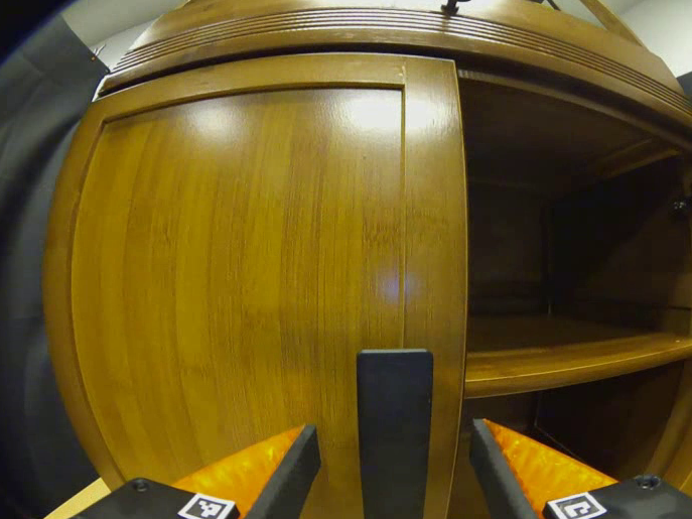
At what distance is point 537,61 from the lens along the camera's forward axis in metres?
0.152

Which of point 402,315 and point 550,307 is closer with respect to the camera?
point 402,315

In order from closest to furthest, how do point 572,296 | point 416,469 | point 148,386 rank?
point 416,469
point 148,386
point 572,296

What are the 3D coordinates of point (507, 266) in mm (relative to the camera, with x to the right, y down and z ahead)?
(263, 10, 481)

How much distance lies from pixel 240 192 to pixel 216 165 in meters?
0.026

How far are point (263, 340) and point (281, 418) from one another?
52 millimetres

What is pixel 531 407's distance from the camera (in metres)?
0.493

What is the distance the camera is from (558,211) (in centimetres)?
44.7

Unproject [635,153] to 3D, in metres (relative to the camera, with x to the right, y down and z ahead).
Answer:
(0.294, -0.140, 0.218)

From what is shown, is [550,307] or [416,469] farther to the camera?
[550,307]

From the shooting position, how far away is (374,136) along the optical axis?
0.164m

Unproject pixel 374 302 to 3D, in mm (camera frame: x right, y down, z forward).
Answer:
(14, 24, 157)

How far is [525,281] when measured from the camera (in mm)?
476

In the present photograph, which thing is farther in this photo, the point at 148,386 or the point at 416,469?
the point at 148,386

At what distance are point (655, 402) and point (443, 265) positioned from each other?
34.5 centimetres

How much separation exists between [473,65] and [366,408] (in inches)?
9.58

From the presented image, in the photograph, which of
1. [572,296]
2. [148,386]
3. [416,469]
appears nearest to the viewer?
[416,469]

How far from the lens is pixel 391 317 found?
15.6 centimetres

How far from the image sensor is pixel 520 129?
250 mm

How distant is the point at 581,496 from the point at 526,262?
49.5 centimetres

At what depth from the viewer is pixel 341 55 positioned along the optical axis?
0.164 meters

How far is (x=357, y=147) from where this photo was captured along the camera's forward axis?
0.164 metres

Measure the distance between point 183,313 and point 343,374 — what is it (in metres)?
0.096
